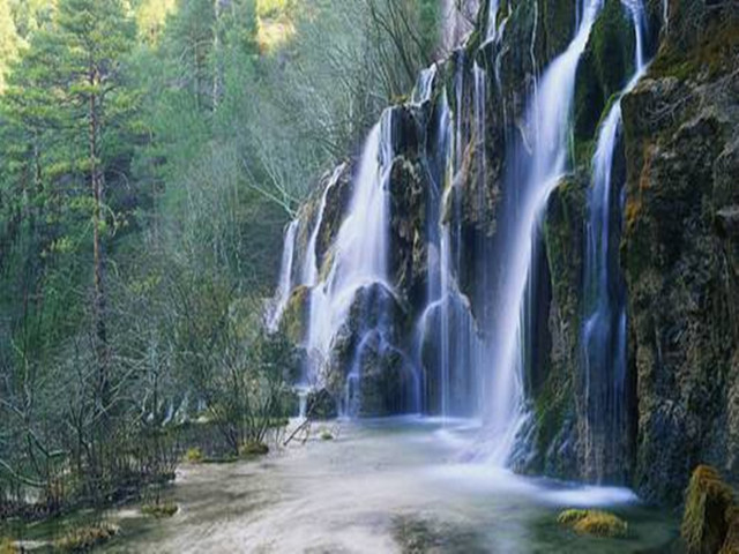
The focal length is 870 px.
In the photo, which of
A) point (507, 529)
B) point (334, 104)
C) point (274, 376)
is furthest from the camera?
point (334, 104)

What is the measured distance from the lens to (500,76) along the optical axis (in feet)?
53.6

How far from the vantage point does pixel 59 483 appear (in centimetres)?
1042

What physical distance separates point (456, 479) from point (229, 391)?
182 inches

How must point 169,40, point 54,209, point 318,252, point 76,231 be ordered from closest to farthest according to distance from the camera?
point 54,209 < point 76,231 < point 318,252 < point 169,40

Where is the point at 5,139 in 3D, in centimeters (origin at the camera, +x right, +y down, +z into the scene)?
(-1476, -559, 3512)

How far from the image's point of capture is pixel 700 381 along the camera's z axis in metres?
9.34

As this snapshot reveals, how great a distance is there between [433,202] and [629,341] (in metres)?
10.7

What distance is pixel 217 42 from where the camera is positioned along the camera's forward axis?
171ft

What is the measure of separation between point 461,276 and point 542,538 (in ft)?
31.3

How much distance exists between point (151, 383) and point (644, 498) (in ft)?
25.8

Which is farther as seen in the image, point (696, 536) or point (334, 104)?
point (334, 104)

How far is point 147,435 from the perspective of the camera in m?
12.8

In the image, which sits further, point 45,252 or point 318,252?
point 318,252

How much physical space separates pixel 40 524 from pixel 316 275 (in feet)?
60.2

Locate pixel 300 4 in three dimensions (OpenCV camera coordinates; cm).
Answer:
(-323, -1284, 4078)

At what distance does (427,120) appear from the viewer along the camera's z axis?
20.9 metres

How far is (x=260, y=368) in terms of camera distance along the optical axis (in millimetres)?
16891

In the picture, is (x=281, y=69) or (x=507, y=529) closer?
(x=507, y=529)

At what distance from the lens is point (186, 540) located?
8844mm

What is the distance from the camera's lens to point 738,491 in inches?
315

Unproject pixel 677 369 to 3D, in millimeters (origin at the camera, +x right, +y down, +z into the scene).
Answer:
(3407, 1029, 9602)

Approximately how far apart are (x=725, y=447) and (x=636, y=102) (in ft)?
13.5
